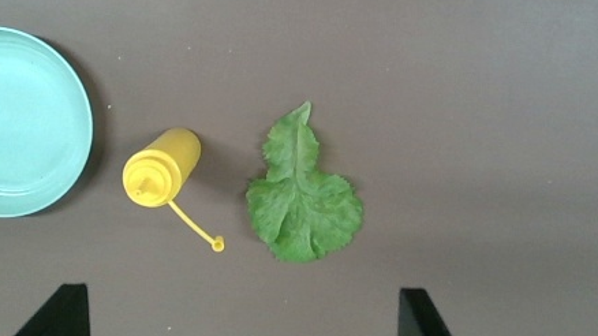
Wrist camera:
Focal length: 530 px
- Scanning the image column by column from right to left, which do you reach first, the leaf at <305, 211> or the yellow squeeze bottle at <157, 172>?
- The leaf
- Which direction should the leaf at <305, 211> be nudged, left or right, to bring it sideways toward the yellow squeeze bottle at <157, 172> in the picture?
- Left
